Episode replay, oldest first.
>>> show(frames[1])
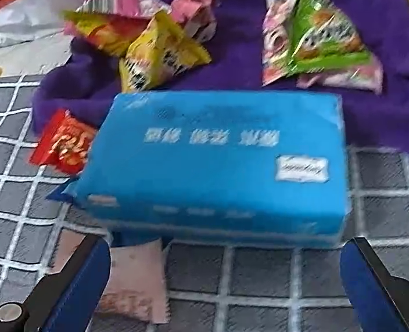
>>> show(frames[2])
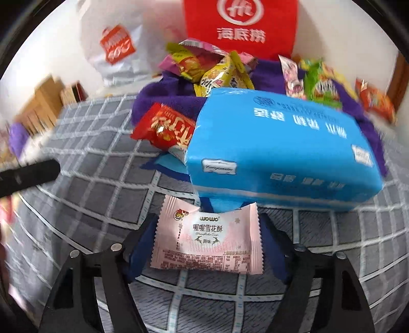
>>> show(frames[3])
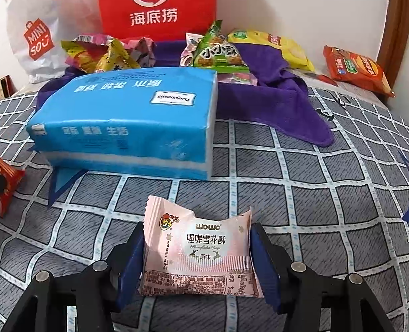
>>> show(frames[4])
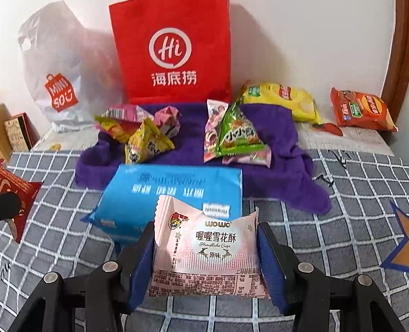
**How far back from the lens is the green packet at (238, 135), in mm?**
Approximately 295 mm.

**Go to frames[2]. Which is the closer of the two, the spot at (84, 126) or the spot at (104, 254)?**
The nearer one is the spot at (104, 254).

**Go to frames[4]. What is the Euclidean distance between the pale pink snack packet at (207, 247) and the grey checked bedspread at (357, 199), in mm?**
Just about 273 mm.

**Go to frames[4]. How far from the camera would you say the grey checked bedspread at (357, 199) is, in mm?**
248 mm from the camera.

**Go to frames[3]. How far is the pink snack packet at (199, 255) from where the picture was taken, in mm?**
Close to 101 mm.

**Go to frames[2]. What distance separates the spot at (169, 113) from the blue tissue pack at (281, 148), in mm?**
It's about 110 mm.

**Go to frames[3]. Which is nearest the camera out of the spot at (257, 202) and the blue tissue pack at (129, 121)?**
It's the blue tissue pack at (129, 121).

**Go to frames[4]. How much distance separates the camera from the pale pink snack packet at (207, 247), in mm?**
It's 93 mm away.

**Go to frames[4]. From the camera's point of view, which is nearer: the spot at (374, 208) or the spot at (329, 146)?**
The spot at (374, 208) is closer to the camera.

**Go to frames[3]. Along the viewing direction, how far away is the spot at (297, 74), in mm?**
Depth: 326 mm.

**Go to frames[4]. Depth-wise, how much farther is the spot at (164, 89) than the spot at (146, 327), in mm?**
I'd say 264 mm.

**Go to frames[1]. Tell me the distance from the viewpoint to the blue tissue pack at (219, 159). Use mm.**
195 mm, roughly.

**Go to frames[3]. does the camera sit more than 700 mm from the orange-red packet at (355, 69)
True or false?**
False

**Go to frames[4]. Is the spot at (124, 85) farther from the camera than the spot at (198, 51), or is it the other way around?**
I think the spot at (124, 85).

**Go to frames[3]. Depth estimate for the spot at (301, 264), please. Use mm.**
The camera is 72 mm from the spot at (301, 264).

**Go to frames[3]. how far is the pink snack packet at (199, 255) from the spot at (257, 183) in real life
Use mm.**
Somewhere around 73 mm.

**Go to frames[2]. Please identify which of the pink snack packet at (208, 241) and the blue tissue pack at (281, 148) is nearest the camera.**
That's the blue tissue pack.

